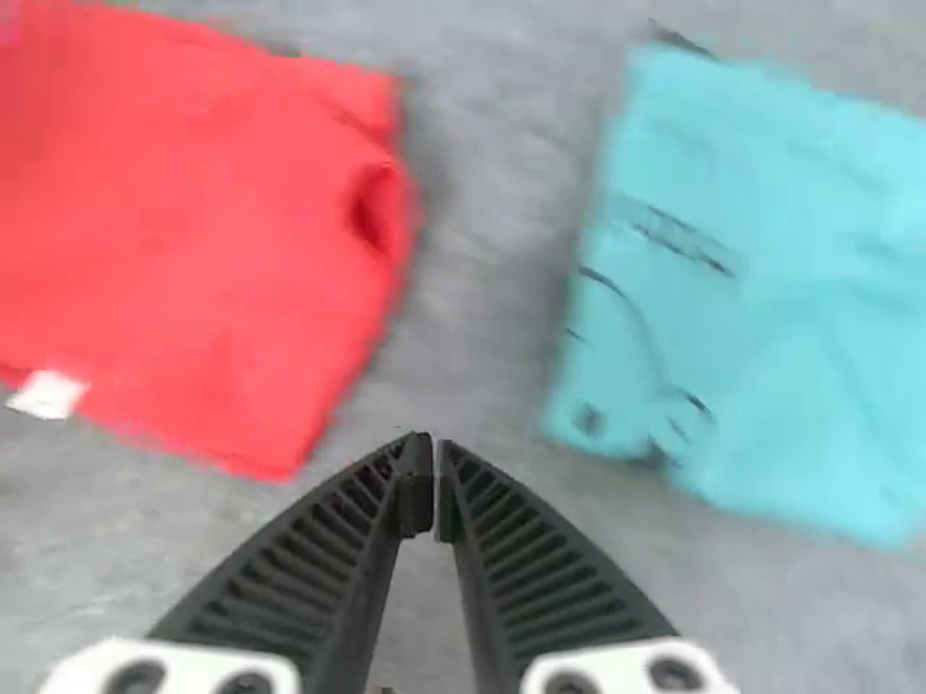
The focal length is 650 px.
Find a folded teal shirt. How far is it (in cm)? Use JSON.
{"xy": [751, 275], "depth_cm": 26.1}
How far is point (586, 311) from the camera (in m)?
0.238
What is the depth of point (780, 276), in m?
0.261
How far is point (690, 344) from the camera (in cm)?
24.9
